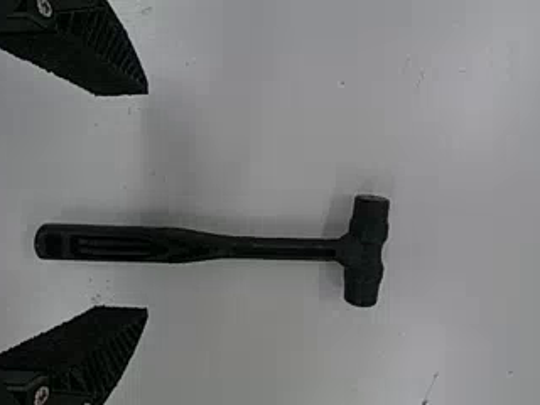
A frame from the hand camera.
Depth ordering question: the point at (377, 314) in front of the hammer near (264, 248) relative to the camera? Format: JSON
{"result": false}
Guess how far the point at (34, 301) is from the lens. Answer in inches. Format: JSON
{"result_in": 8.9}
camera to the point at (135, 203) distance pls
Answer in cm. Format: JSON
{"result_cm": 22.2}
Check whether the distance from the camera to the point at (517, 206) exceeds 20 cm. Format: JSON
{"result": true}
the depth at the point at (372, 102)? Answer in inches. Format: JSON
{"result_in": 8.9}
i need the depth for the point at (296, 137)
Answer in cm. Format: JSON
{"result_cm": 22.5}
